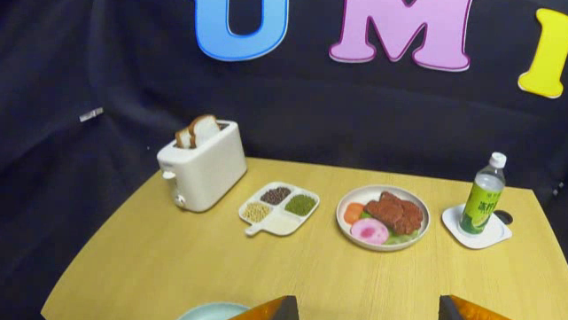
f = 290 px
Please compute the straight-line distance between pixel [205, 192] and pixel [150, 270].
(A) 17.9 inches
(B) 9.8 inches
B
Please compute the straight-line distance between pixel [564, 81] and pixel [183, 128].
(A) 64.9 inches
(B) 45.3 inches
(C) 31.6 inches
B
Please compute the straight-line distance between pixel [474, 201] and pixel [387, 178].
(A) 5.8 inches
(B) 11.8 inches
B
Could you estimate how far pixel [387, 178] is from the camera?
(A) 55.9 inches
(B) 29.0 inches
B
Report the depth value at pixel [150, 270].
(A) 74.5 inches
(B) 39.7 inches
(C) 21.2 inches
C
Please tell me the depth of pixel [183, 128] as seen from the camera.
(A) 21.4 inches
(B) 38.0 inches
B
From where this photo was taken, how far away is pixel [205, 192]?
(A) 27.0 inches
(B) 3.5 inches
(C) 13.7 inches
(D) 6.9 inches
A
